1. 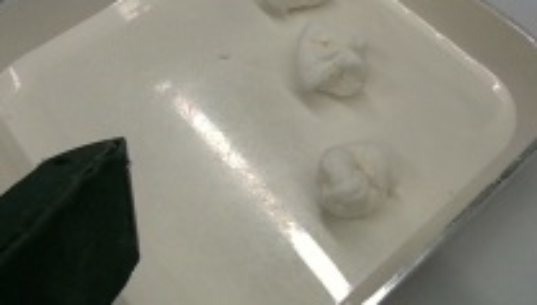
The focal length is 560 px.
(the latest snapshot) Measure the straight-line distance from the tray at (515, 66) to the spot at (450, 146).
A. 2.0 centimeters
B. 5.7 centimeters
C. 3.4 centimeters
C
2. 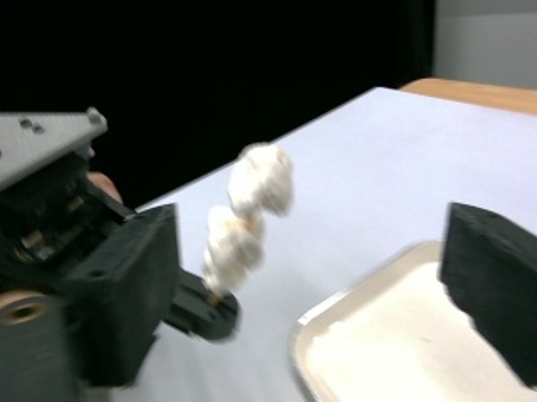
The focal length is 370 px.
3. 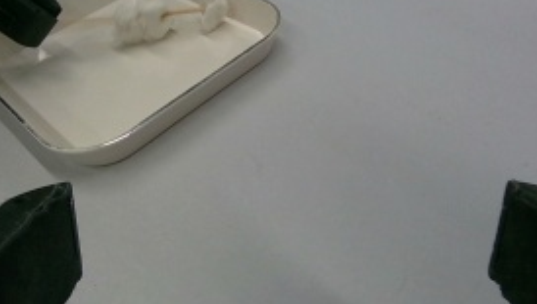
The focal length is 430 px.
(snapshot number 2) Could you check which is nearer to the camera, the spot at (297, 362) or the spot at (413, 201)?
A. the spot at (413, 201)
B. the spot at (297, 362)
B
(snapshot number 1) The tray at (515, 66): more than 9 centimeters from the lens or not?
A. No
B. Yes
B
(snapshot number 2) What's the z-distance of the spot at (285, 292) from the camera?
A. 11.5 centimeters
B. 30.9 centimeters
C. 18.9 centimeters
B
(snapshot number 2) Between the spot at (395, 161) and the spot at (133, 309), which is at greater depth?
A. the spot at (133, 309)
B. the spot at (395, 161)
B
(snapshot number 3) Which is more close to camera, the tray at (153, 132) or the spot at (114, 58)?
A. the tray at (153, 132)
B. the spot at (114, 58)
A
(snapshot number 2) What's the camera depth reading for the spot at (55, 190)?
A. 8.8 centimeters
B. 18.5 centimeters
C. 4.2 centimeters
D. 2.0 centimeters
B
